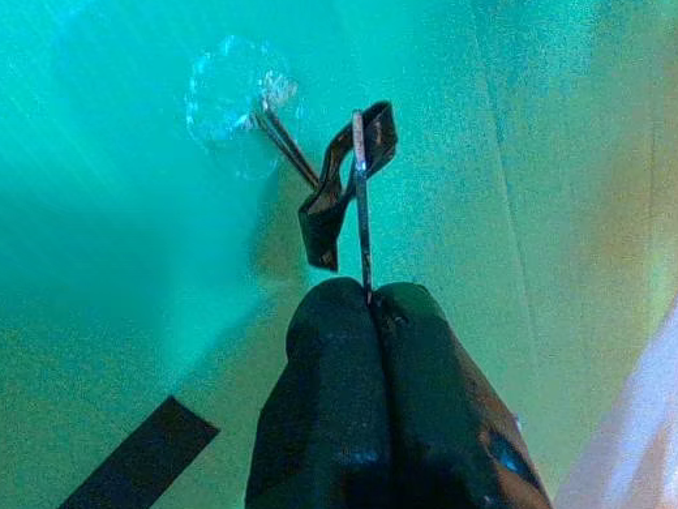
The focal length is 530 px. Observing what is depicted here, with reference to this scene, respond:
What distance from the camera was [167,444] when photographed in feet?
0.372

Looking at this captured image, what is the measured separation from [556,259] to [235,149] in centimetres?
17.2

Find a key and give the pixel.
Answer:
(360, 201)

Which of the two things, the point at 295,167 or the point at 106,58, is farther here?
the point at 295,167

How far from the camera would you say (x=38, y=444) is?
0.308 ft

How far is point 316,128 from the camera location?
117 millimetres

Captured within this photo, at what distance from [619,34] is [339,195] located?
0.176 m

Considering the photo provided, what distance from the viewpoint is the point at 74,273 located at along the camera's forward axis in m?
0.090

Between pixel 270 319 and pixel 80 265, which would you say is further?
pixel 270 319

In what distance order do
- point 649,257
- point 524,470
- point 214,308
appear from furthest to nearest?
point 649,257
point 214,308
point 524,470

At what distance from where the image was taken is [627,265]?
1.020ft

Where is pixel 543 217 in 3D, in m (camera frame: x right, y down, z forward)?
(0.080, -0.015, 0.212)

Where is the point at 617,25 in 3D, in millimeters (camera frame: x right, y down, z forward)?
(110, -90, 214)

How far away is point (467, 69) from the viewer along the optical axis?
152 millimetres

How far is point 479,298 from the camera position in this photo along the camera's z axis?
193 millimetres

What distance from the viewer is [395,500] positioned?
0.064 meters

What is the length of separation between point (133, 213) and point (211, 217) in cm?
1.6

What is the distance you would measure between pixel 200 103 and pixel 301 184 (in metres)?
0.030
